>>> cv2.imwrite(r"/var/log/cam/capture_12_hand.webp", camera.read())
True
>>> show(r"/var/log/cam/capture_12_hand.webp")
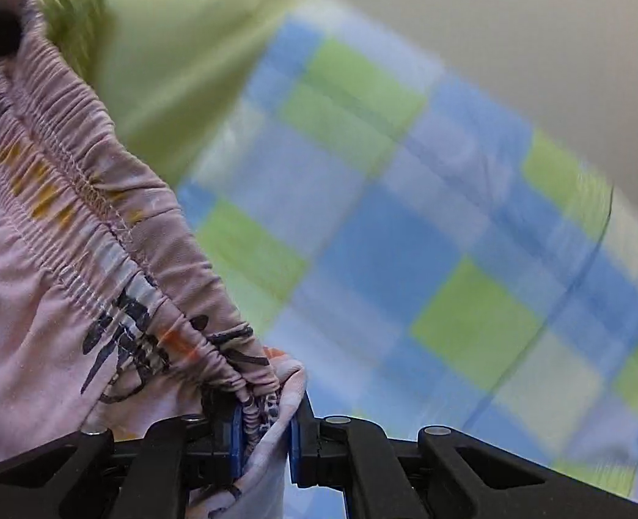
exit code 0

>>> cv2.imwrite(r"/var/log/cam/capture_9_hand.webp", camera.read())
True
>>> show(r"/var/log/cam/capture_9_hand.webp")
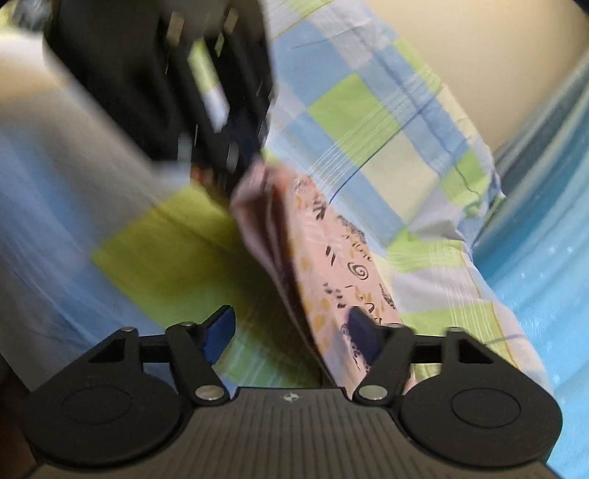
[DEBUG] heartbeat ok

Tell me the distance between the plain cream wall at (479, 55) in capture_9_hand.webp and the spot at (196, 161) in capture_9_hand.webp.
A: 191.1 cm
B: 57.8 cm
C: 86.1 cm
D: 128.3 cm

D: 128.3 cm

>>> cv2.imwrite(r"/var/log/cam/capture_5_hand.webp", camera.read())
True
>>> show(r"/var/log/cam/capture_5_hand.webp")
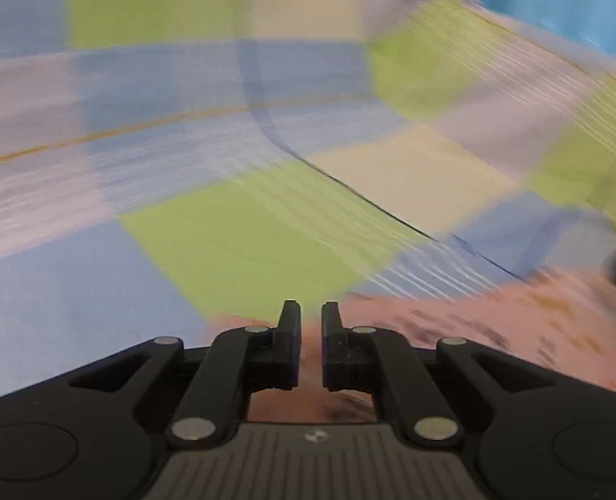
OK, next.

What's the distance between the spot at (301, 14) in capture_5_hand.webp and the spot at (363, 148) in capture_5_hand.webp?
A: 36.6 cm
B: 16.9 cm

B: 16.9 cm

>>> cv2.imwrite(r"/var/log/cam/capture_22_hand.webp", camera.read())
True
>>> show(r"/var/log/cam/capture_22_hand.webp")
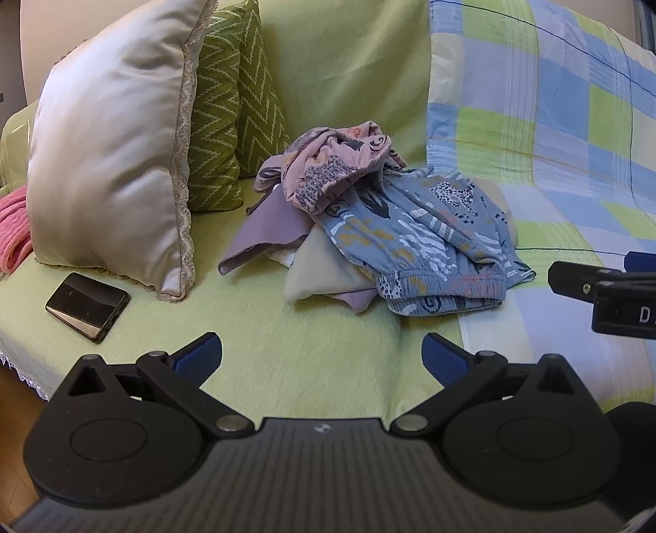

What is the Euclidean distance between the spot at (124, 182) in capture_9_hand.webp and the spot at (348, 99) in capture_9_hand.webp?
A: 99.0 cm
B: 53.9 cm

B: 53.9 cm

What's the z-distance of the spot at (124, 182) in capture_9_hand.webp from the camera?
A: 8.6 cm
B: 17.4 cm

B: 17.4 cm

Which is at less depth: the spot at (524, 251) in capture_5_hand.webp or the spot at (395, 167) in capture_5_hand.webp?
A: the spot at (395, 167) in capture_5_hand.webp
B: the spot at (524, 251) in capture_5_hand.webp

B: the spot at (524, 251) in capture_5_hand.webp

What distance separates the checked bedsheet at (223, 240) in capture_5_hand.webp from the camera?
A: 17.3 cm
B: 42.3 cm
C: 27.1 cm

C: 27.1 cm

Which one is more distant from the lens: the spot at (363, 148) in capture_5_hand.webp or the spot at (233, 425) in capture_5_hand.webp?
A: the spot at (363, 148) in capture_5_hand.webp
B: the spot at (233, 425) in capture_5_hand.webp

A: the spot at (363, 148) in capture_5_hand.webp

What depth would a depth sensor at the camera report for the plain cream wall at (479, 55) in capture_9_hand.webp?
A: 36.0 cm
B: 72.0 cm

B: 72.0 cm

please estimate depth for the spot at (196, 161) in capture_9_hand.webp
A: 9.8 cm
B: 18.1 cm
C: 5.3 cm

A: 9.8 cm

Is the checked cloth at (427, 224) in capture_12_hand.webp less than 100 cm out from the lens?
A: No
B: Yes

B: Yes

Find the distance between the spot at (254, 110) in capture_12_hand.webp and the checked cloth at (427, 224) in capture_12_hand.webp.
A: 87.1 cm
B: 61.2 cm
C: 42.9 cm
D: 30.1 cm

D: 30.1 cm

